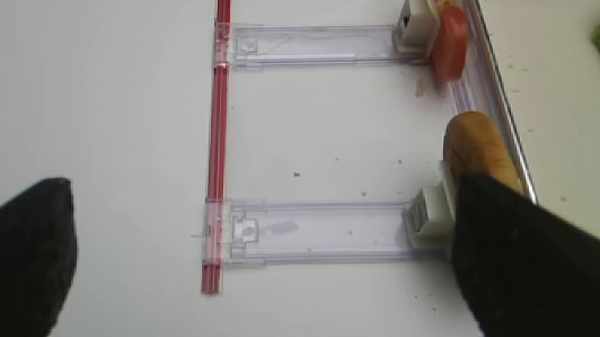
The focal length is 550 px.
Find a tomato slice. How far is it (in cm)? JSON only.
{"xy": [447, 59], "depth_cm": 34.3}
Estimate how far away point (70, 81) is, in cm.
39.0
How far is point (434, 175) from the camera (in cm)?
34.7
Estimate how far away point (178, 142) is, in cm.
36.2
